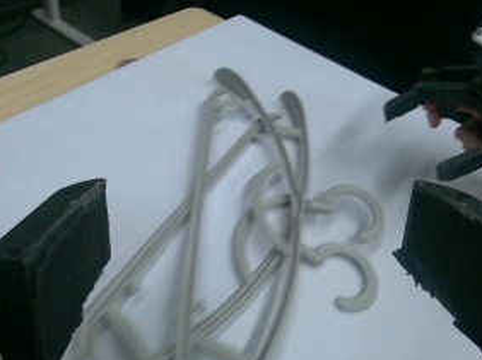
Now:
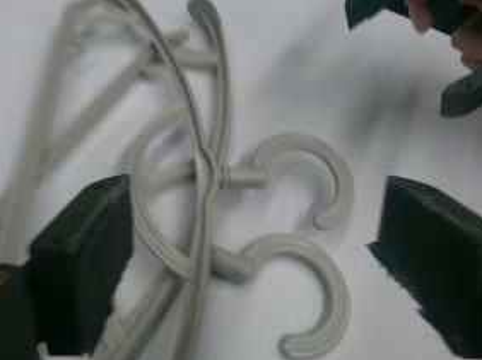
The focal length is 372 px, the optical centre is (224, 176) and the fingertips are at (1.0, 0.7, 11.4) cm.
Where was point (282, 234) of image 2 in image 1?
[339, 243]
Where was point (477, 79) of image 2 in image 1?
[457, 159]
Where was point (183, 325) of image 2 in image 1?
[284, 280]
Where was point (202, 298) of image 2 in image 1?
[294, 268]
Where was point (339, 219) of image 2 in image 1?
[375, 237]
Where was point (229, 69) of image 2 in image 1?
[308, 138]
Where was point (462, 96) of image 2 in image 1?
[447, 169]
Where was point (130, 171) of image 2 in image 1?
[253, 196]
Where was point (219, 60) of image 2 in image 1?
[301, 133]
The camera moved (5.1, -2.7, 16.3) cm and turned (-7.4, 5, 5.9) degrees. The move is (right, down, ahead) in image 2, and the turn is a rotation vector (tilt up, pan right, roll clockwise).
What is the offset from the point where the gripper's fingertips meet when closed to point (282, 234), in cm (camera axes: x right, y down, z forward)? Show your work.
Same point in image 1: (339, 243)
Lens distortion: small
Corrected for the turn = (339, 243) rotated by (7.4, -5, -5.9) degrees = (307, 183)
Shift in y = 183 − 234 = -51 px
Pixels from centre = 183 − 176 = 7 px
Depth = (focal length × move down − pixels from centre × move ahead) ÷ shift = (372 × (-2.7) − 7 × 16.3) ÷ (-51) = (-1004.4 − 114.1) ÷ (-51) = -1118.5 ÷ (-51) = 21.9 cm
Right of the camera = (x − centre x) × depth ÷ focal length = (282 − 224) × 21.9 ÷ 372 = 3.4 cm
Down from the camera = (y − centre y) × depth ÷ focal length = (234 − 176) × 21.9 ÷ 372 = 3.4 cm
From the fingertips = (right, down, depth) − fingertips = (3.4, 3.4, 21.9) − (1.0, 0.7, 11.4) = (2.4, 2.7, 10.5) cm
Between the fingers? no
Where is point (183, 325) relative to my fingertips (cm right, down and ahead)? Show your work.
Same point in image 1: (284, 280)
Lens distortion: small
Corrected for the turn = (284, 280) rotated by (7.4, -5, -5.9) degrees = (258, 224)
Shift in y = 224 − 325 = -101 px
Pixels from centre = 224 − 176 = 48 px
Depth = (focal length × move down − pixels from centre × move ahead) ÷ shift = (372 × (-2.7) − 48 × 16.3) ÷ (-101) = (-1004.4 − 782.4) ÷ (-101) = -1786.8 ÷ (-101) = 17.7 cm
Right of the camera = (x − centre x) × depth ÷ focal length = (183 − 224) × 17.7 ÷ 372 = -2.0 cm
Down from the camera = (y − centre y) × depth ÷ focal length = (325 − 176) × 17.7 ÷ 372 = 7.1 cm
From the fingertips = (right, down, depth) − fingertips = (-2.0, 7.1, 17.7) − (1.0, 0.7, 11.4) = (-3.0, 6.4, 6.3) cm
Between the fingers? no
